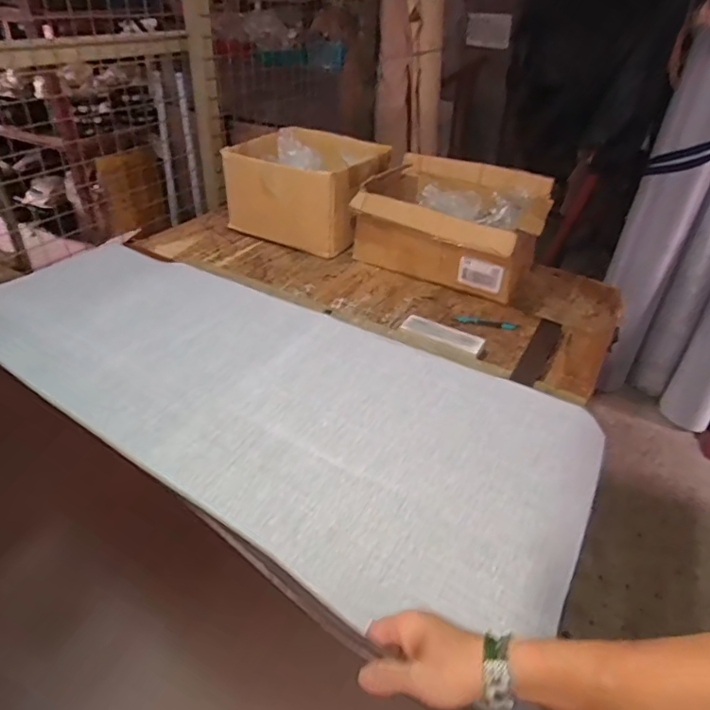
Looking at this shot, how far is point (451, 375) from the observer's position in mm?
995

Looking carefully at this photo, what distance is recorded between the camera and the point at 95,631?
1.940ft

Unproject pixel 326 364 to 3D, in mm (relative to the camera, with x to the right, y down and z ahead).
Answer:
(-51, 15, 1015)

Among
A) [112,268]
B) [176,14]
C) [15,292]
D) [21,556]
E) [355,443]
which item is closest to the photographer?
[21,556]

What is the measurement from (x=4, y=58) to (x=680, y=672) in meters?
1.532

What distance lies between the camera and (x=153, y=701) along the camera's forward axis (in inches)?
21.70

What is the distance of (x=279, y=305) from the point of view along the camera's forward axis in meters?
1.205

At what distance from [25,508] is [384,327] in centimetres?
73.1

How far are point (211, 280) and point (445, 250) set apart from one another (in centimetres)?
56.9

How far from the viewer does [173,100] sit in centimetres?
159.9

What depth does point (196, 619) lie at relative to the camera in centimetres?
59.8

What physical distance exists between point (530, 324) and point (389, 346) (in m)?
0.372

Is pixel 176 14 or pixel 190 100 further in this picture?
pixel 190 100

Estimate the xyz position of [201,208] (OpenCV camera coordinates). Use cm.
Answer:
(-52.7, -51.3, 183.1)

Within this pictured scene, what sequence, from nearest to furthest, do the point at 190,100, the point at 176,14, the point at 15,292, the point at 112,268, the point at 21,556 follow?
the point at 21,556 → the point at 15,292 → the point at 112,268 → the point at 176,14 → the point at 190,100

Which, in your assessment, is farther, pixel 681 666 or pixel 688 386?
pixel 688 386

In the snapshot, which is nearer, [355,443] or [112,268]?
[355,443]

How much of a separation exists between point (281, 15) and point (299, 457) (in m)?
2.403

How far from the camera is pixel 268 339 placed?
3.574ft

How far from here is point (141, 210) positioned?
2.372m

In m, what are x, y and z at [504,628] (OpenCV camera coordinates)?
(0.181, 0.324, 0.647)

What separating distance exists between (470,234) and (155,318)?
2.338 feet

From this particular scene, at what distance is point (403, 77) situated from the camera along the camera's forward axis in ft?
7.952
